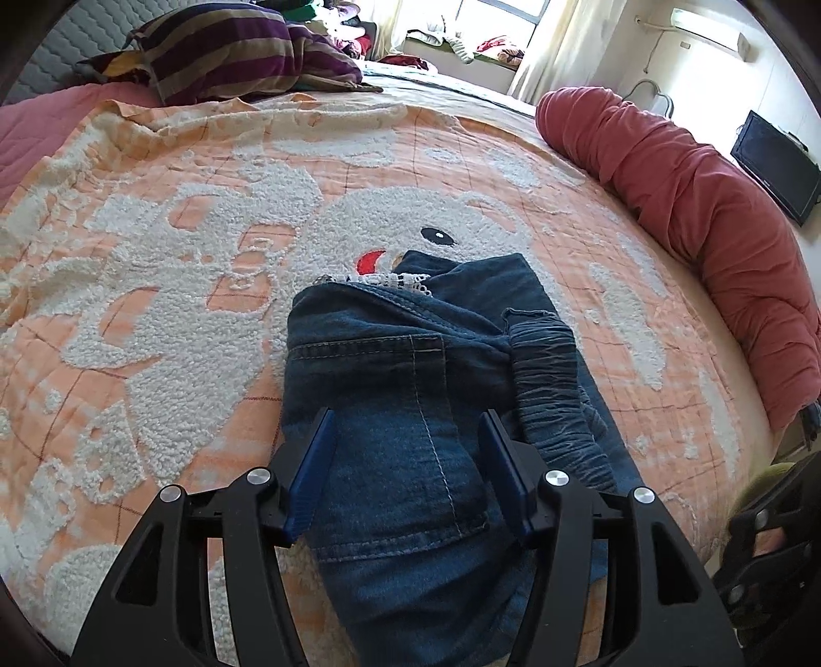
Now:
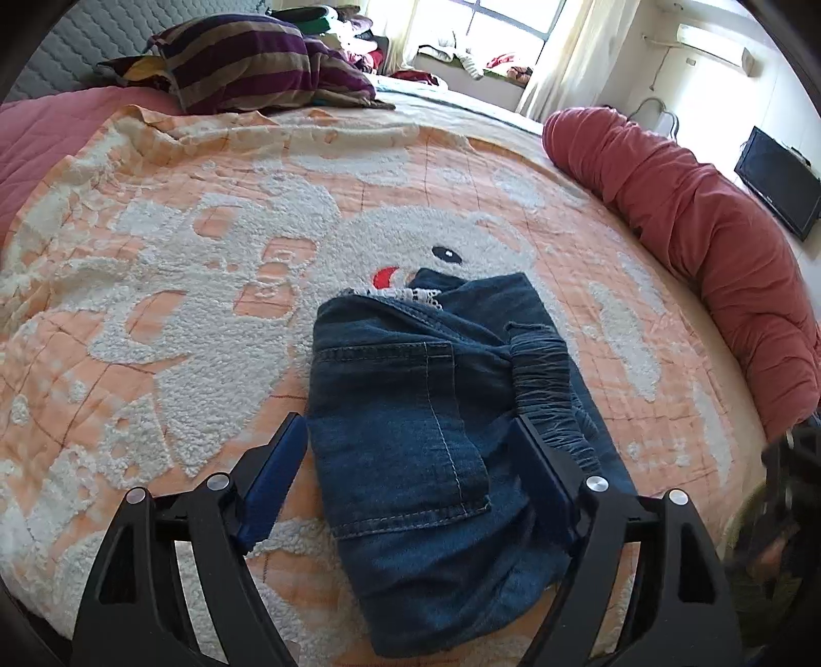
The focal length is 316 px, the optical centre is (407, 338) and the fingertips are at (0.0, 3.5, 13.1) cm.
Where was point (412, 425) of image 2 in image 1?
[398, 432]
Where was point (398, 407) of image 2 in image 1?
[382, 411]
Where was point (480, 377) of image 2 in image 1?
[476, 374]
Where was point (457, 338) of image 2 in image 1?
[449, 328]
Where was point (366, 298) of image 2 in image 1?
[345, 286]
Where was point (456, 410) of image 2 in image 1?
[448, 414]
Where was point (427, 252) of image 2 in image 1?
[416, 234]
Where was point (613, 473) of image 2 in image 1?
[622, 472]
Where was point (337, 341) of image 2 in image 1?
[311, 337]
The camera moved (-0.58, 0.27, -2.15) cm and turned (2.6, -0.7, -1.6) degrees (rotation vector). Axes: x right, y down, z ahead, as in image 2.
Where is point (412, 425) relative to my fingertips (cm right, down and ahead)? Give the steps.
Match in image 1: (398, 432)
Lens distortion: small
With the camera's turn undone = (398, 432) rotated by (-2.6, 0.7, 1.6) degrees = (399, 448)
Parallax in y = 448 - 425 = 23 px
Pixels from centre = 448 - 338 = 110 px
Depth = (focal length × move down - pixels from centre × move ahead) / parallax = (316 × 0.27 - 110 × (-2.15)) / 23 = (85.32 - (-236.5)) / 23 = 321.82 / 23 = 14.0 cm
Right of the camera ≈ 0.3 cm
Down from the camera ≈ 4.0 cm
From the fingertips = (right, down, depth) - fingertips = (0.3, 4.0, 14.0) - (0.0, 3.5, 13.1) = (0.3, 0.5, 0.9) cm
Between the fingers? maybe
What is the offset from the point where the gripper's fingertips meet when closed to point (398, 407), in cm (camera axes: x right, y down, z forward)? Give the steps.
Match in image 1: (382, 411)
Lens distortion: small
With the camera's turn undone = (382, 411) rotated by (-2.6, 0.7, 1.6) degrees = (383, 426)
Parallax in y = 426 - 407 = 19 px
Pixels from centre = 426 - 338 = 88 px
Depth = (focal length × move down - pixels from centre × move ahead) / parallax = (316 × 0.27 - 88 × (-2.15)) / 19 = (85.32 - (-189.2)) / 19 = 274.52 / 19 = 14.4 cm
Right of the camera = (x - centre x) × depth / focal length = (398 - 407) × 14.4 / 316 = -0.4 cm
Down from the camera = (y - centre y) × depth / focal length = (407 - 338) × 14.4 / 316 = 3.1 cm
From the fingertips = (right, down, depth) - fingertips = (-0.4, 3.1, 14.4) - (0.0, 3.5, 13.1) = (-0.4, -0.4, 1.3) cm
Between the fingers? maybe
